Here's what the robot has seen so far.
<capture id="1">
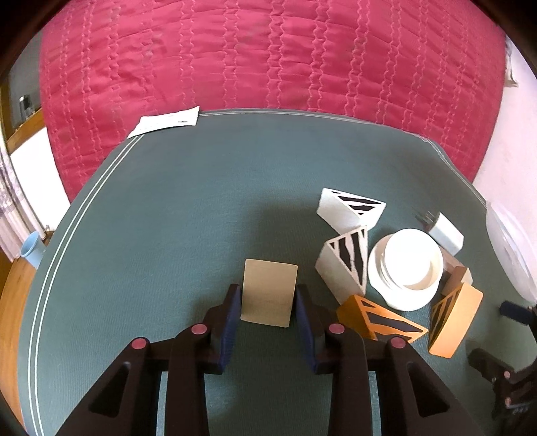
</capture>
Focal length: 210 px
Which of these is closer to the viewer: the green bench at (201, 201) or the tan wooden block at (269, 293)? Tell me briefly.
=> The tan wooden block, it seems.
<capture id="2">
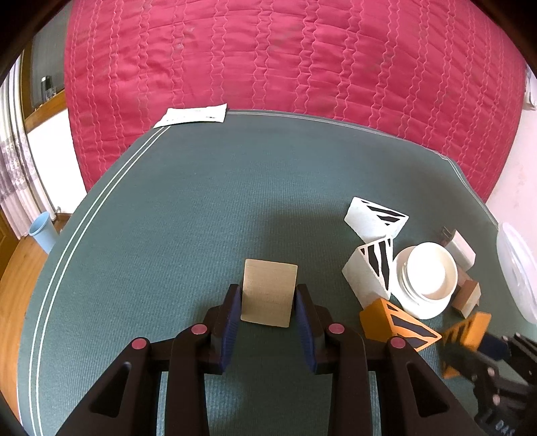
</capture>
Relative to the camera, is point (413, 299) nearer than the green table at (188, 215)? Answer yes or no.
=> Yes.
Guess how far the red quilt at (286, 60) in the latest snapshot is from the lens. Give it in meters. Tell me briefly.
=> 0.341 m from the camera.
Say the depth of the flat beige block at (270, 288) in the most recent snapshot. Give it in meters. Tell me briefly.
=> Around 0.114 m.
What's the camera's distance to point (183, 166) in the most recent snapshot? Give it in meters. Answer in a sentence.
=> The depth is 0.235 m.
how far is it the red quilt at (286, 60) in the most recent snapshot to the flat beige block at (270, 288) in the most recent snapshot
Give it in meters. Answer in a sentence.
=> The distance is about 0.480 m.
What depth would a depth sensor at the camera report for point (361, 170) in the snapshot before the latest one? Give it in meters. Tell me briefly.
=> 0.255 m from the camera.
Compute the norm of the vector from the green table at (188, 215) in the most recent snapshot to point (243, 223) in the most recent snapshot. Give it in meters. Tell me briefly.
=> Best guess: 0.053 m.
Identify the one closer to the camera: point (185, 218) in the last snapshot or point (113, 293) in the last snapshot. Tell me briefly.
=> Point (113, 293) in the last snapshot.
